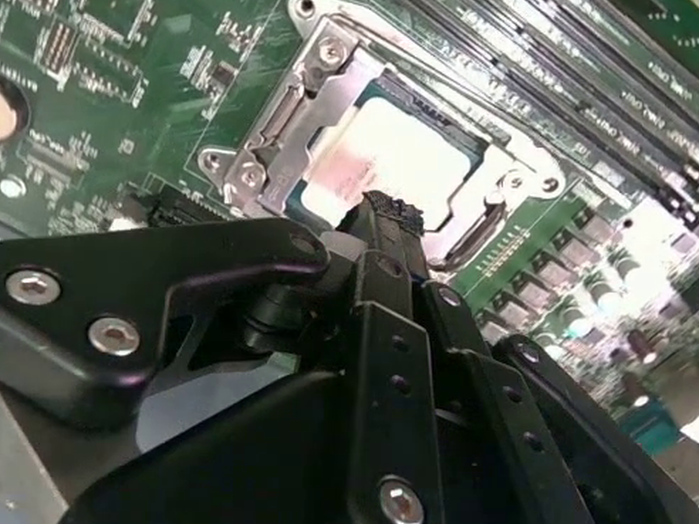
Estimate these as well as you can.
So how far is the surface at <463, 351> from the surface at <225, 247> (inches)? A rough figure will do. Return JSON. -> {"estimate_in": 2}
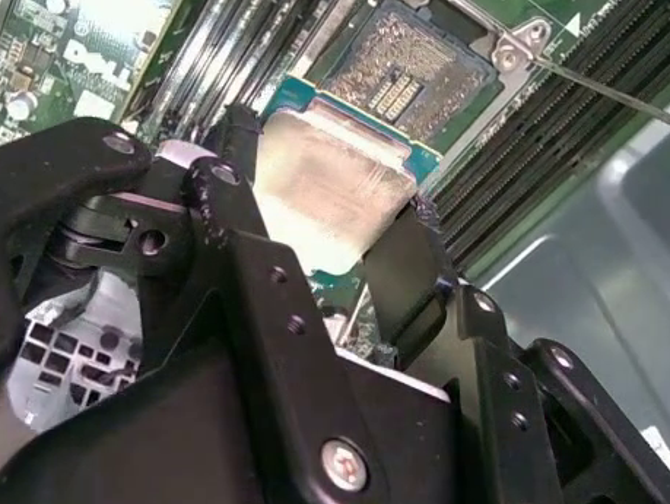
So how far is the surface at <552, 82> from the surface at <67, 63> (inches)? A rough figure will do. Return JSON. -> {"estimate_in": 7}
